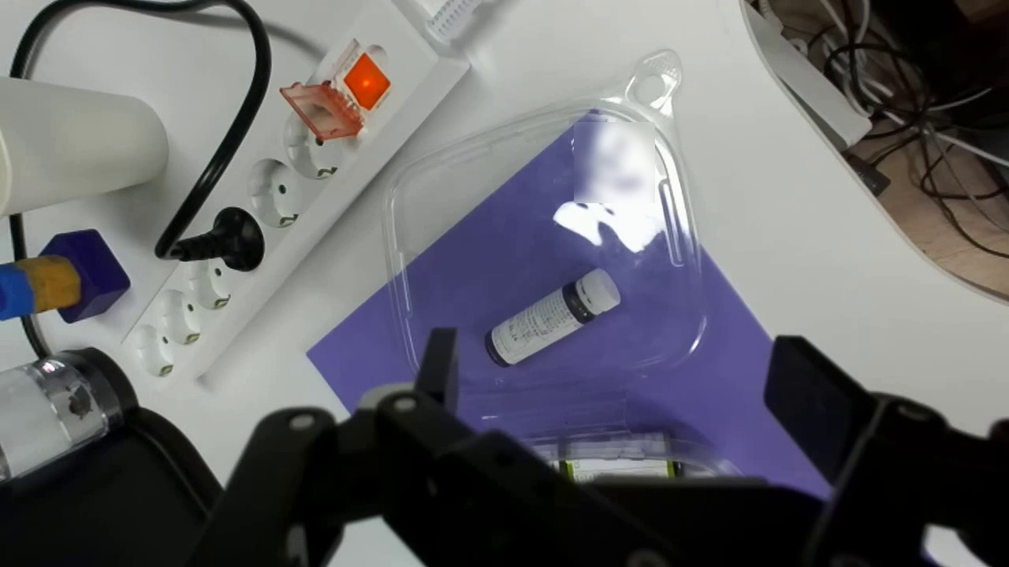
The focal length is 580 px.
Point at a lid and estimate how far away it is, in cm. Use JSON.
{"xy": [545, 203], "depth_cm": 32.1}
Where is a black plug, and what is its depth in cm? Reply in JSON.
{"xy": [232, 242], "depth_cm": 34.2}
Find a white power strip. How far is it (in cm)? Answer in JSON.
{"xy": [295, 179], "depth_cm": 33.2}
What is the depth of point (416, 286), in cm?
36.5
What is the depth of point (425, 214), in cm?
35.0
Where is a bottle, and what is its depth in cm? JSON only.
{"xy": [586, 298], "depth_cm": 30.0}
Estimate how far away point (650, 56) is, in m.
0.283
